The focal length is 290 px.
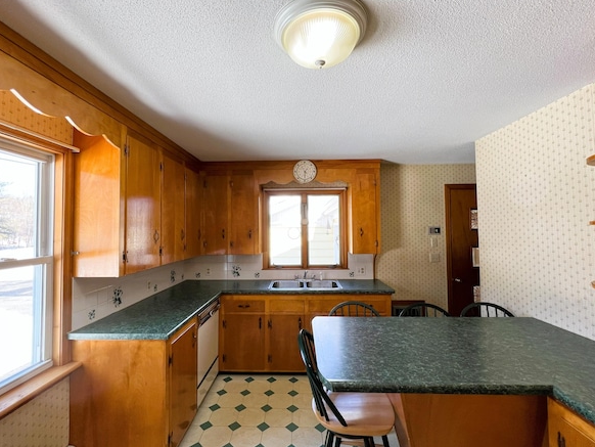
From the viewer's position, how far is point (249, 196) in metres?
3.42

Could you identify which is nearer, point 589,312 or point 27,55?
point 27,55

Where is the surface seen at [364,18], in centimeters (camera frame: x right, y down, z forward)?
(24, -75, 106)

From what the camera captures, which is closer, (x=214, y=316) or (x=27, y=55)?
(x=27, y=55)

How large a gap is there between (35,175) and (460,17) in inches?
91.0

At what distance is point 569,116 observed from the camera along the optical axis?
1.78 meters

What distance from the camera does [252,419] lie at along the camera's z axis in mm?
2323

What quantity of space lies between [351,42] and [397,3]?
0.19 m

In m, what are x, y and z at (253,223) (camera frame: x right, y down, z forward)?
(-0.53, 0.00, 3.42)

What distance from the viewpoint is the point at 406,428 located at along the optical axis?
4.76ft

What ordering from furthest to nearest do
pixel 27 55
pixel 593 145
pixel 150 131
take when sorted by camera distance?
pixel 150 131, pixel 593 145, pixel 27 55

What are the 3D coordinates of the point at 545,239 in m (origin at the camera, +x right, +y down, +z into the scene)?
(1.64, 0.11, 1.98)

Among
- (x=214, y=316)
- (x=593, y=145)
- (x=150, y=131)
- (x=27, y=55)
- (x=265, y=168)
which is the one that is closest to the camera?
(x=27, y=55)

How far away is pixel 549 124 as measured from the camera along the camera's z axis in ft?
6.30

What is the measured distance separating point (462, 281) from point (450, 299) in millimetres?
257

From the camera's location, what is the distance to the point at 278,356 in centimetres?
303

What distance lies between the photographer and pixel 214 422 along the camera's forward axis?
2285 mm

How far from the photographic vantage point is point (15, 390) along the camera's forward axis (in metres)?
1.50

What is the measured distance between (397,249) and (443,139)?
148cm

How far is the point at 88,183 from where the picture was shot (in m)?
1.86

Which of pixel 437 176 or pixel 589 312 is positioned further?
pixel 437 176

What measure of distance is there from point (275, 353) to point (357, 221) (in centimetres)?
168

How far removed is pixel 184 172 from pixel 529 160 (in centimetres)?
293
